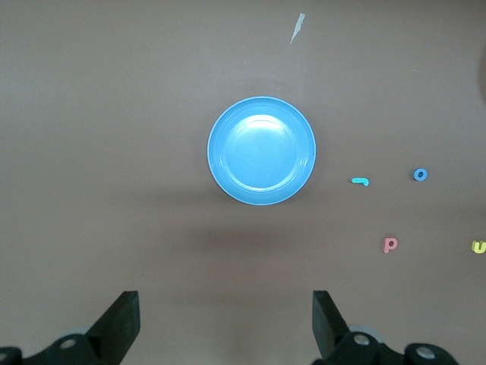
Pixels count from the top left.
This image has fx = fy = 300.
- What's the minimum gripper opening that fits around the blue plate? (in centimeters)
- The breadth of the blue plate is about 19.7 centimetres.
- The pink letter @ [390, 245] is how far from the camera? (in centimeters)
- The z-distance from the camera to the pink letter @ [390, 245] is 59.4 centimetres.
